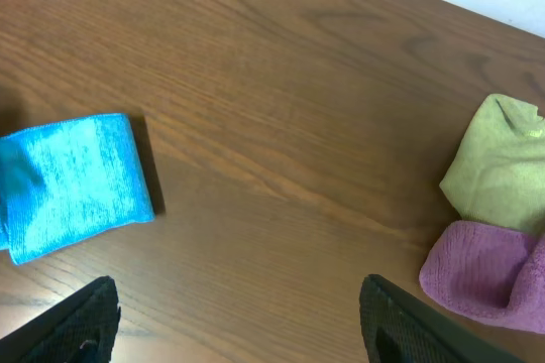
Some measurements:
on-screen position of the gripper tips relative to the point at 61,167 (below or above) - below
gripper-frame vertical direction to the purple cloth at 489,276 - down
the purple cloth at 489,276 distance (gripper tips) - 38.0 cm
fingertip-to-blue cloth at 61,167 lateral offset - left: 17.1 cm
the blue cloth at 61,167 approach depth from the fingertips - 22.2 cm
